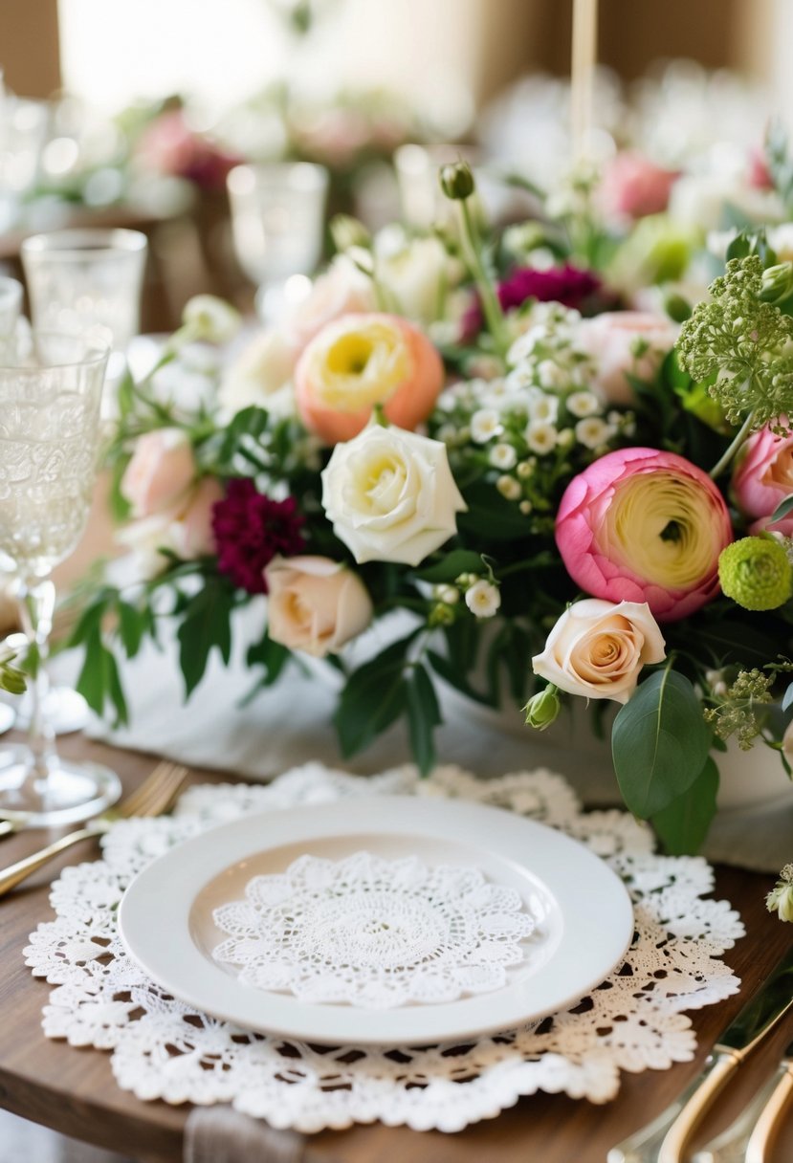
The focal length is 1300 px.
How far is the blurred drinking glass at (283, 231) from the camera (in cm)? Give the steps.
Endpoints: (260, 163), (268, 319)
Physical size ≈ 21.3 cm
Apparent size = √((268 − 260)² + (319 − 163)²) = 156 px
Distance = focal length × physical size / apparent size = 1300 × 21.3 / 156 = 177.5 cm
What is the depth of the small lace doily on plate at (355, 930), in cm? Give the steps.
Endpoints: (213, 912), (531, 938)
Physical size ≈ 16.1 cm
Apparent size = √((531 − 213)² + (938 − 912)²) = 319 px
Distance = focal length × physical size / apparent size = 1300 × 16.1 / 319 = 65.6 cm
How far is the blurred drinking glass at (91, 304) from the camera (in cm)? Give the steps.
Endpoints: (109, 229), (109, 379)
Physical size ≈ 14.0 cm
Apparent size = 379 − 229 = 150 px
Distance = focal length × physical size / apparent size = 1300 × 14.0 / 150 = 121.3 cm
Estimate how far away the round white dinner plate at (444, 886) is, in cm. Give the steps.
Endpoints: (117, 918), (632, 918)
Physical size ≈ 26.1 cm
Apparent size = 632 − 117 = 515 px
Distance = focal length × physical size / apparent size = 1300 × 26.1 / 515 = 65.9 cm
